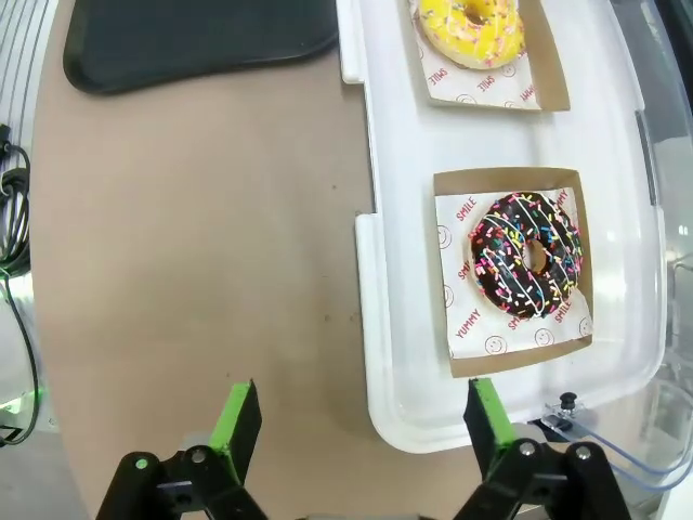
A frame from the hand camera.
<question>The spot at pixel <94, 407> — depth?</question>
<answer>Its depth is about 269 millimeters.</answer>
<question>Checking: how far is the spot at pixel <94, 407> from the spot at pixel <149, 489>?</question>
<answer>Around 257 millimeters.</answer>
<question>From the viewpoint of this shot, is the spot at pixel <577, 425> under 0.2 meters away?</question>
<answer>Nope</answer>
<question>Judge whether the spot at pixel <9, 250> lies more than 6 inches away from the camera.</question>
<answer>Yep</answer>
